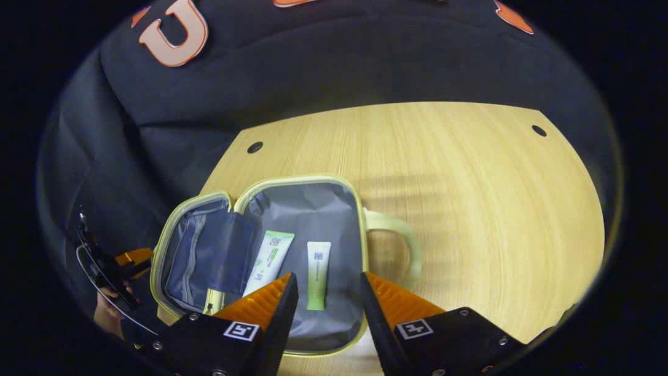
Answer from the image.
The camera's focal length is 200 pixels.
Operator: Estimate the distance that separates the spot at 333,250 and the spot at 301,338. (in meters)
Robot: 0.169 m.
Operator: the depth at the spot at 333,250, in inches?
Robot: 11.8 in.
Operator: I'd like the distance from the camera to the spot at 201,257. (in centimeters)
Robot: 30.5 cm.
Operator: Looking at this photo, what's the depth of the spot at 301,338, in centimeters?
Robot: 20.5 cm.
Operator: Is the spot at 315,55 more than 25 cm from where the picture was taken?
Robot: Yes.
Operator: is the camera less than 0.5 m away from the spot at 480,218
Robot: Yes.
